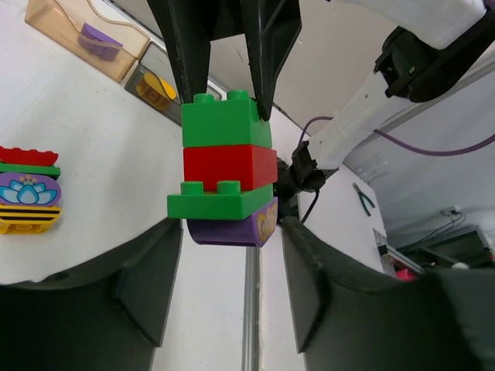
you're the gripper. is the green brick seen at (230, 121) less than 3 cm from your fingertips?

no

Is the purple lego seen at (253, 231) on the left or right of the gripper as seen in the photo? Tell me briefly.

To reach the purple lego seen at (253, 231), the hand has to go right.

